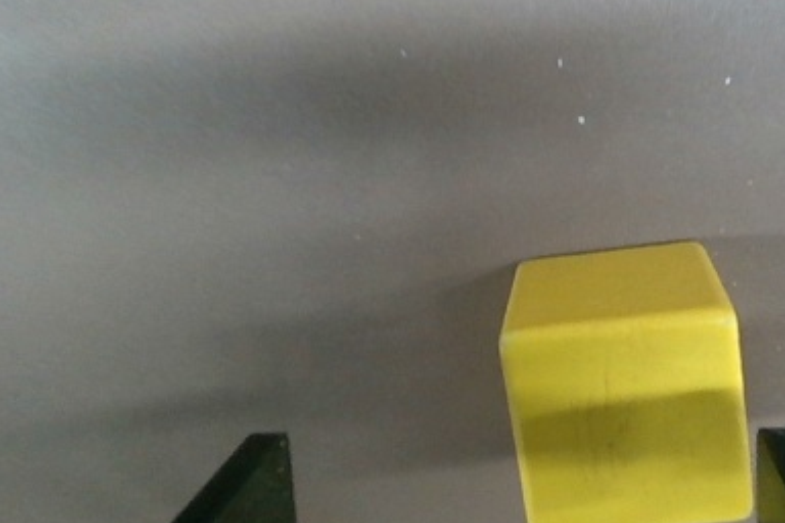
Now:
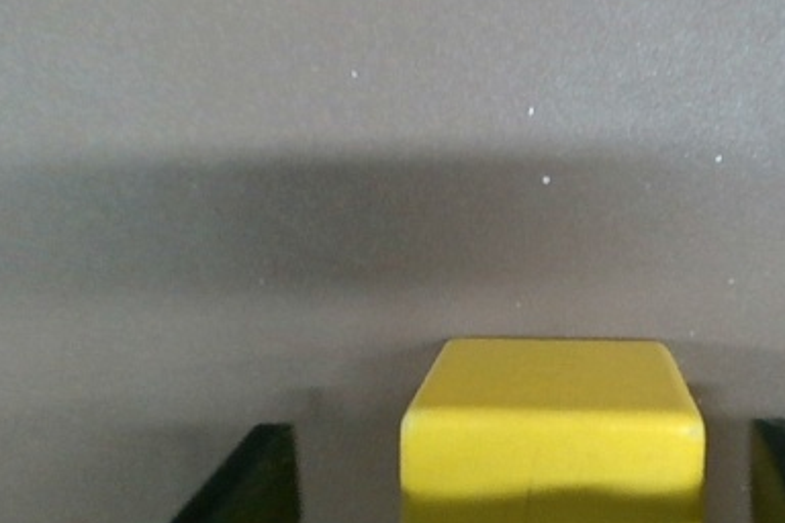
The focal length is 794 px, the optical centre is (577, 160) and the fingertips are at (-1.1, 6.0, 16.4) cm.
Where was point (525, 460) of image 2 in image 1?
[599, 359]
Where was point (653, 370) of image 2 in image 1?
[691, 271]
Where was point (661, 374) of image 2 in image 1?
[699, 274]
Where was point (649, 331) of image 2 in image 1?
[685, 232]
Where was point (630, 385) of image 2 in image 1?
[674, 286]
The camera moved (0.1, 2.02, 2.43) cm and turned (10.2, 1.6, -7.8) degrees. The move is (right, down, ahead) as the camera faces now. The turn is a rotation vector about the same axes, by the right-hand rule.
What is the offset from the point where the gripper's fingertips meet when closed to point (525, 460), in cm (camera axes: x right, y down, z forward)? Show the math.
Match in image 1: (599, 359)
Lens distortion: small
Without the rotation = (599, 359) rotated by (-10.2, -1.6, 7.8) degrees = (539, 517)
Parallax in y = 517 - 460 = 57 px
Pixels from centre = 517 - 160 = 357 px
Depth = (focal length · move down - pixels from centre · move ahead) / parallax = (794 · 2.02 - 357 · 2.43) / 57 = (1603.88 - 867.51) / 57 = 736.37 / 57 = 12.9 cm
Right of the camera = (x - centre x) · depth / focal length = (525 - 577) · 12.9 / 794 = -0.8 cm
Down from the camera = (y - centre y) · depth / focal length = (460 - 160) · 12.9 / 794 = 4.9 cm
From the fingertips = (right, down, depth) - fingertips = (-0.8, 4.9, 12.9) - (-1.1, 6.0, 16.4) = (0.3, -1.1, -3.5) cm
If I closed now, would that point be between the fingertips? maybe
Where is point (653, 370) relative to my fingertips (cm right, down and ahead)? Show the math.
Match in image 1: (691, 271)
Lens distortion: small
Without the rotation = (691, 271) rotated by (-10.2, -1.6, 7.8) degrees = (646, 433)
Parallax in y = 433 - 370 = 63 px
Pixels from centre = 433 - 160 = 273 px
Depth = (focal length · move down - pixels from centre · move ahead) / parallax = (794 · 2.02 - 273 · 2.43) / 63 = (1603.88 - 663.39) / 63 = 940.49 / 63 = 14.9 cm
Right of the camera = (x - centre x) · depth / focal length = (653 - 577) · 14.9 / 794 = 1.4 cm
Down from the camera = (y - centre y) · depth / focal length = (370 - 160) · 14.9 / 794 = 3.9 cm
From the fingertips = (right, down, depth) - fingertips = (1.4, 3.9, 14.9) - (-1.1, 6.0, 16.4) = (2.5, -2.1, -1.5) cm
If I closed now, would that point be between the fingertips? no
